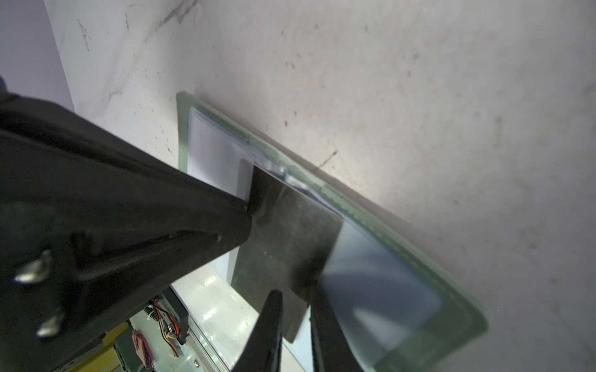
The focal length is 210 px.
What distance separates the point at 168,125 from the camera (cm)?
Estimated at 15.2 centimetres.
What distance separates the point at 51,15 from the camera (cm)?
Estimated at 28.5 centimetres.
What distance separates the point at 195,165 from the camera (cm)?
Estimated at 13.6 centimetres.
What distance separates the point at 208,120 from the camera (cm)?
Estimated at 11.7 centimetres.
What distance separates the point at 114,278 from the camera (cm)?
Estimated at 7.5 centimetres.
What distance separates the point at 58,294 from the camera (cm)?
Estimated at 6.4 centimetres.
